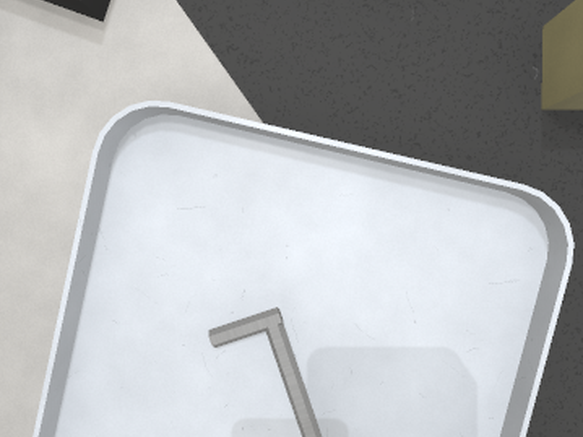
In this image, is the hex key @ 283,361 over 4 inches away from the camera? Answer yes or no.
Yes.
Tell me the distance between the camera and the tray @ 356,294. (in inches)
7.5
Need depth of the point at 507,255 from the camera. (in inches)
7.4
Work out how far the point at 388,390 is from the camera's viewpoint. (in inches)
7.4
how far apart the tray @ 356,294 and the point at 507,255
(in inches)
2.6
